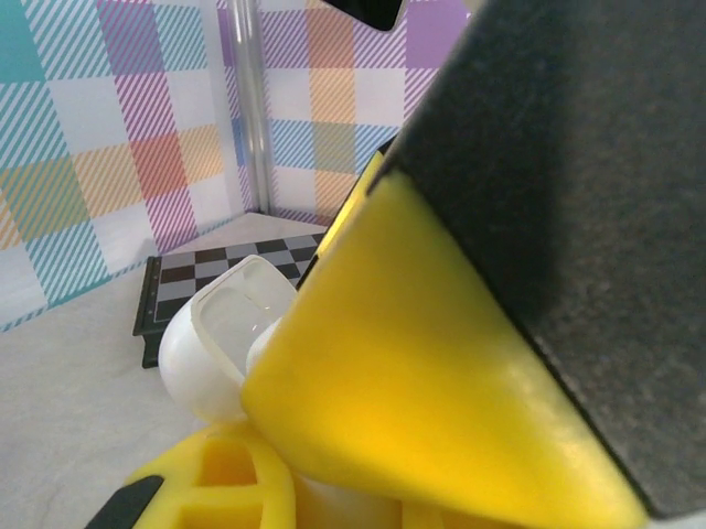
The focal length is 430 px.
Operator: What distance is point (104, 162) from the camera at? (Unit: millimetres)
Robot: 593 millimetres
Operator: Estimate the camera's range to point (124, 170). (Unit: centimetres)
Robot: 62.2 centimetres
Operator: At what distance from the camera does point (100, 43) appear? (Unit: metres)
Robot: 0.561 metres
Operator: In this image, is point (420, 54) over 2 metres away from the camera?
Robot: No
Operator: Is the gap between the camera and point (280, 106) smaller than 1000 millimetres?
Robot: Yes
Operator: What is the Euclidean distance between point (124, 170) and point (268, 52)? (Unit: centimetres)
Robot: 33.4 centimetres
